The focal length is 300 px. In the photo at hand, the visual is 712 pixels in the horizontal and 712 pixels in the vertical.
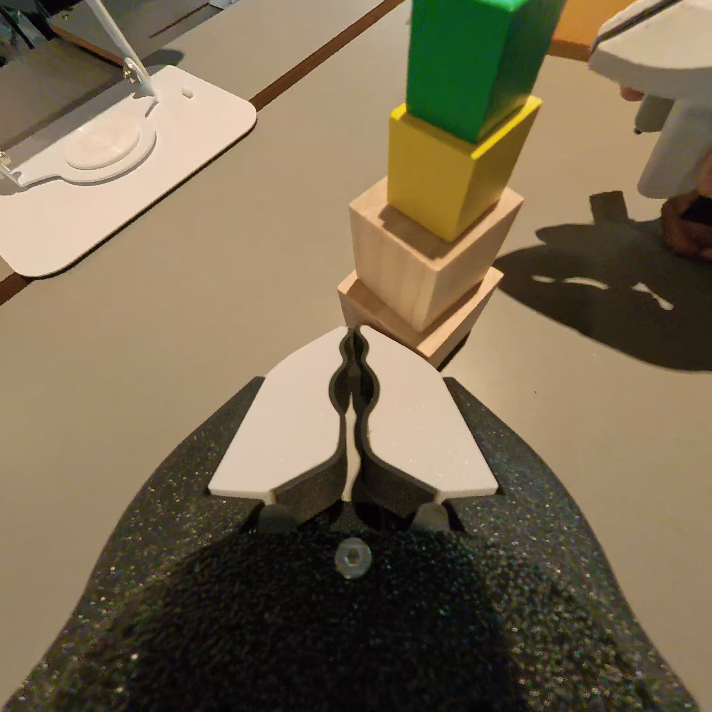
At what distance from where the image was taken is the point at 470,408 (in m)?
0.09

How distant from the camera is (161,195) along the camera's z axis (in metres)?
0.23

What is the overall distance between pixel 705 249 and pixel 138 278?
343mm

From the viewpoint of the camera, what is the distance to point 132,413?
0.17 m

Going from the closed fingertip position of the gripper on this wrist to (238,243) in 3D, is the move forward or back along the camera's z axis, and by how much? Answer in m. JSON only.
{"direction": "forward", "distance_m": 0.066}

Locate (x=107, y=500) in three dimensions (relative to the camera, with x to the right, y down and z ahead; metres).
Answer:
(-0.125, 0.073, 0.151)

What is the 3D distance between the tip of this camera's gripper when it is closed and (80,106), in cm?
37.1

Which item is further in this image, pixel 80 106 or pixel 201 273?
pixel 80 106

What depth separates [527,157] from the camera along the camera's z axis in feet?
0.72

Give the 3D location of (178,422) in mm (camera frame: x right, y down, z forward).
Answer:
(-97, 36, 163)

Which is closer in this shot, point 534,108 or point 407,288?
point 534,108

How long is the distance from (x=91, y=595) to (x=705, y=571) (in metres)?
0.21

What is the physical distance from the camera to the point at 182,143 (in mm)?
252

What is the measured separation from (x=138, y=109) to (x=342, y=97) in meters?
0.18

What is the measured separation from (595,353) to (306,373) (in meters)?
0.16

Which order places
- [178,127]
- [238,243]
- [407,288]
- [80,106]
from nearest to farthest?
[407,288] → [238,243] → [178,127] → [80,106]

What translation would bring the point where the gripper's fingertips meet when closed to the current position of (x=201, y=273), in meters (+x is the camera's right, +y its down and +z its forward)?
(-0.104, -0.046, 0.058)

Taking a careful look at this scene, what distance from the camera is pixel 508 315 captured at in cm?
17.3

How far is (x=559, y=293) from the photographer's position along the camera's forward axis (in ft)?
0.58

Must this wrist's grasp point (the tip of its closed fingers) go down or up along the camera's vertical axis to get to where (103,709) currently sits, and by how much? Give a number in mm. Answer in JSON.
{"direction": "down", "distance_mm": 52}

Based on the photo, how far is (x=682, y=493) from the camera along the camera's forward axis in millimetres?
133

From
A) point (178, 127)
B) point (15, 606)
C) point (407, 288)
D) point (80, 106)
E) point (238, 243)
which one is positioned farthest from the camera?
point (80, 106)

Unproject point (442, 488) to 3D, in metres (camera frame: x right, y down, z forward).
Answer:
(0.019, 0.029, 0.065)

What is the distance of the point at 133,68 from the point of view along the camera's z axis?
0.844 ft

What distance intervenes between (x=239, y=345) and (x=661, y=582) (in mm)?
225

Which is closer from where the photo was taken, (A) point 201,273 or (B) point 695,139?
(B) point 695,139

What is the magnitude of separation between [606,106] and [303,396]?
0.33 metres
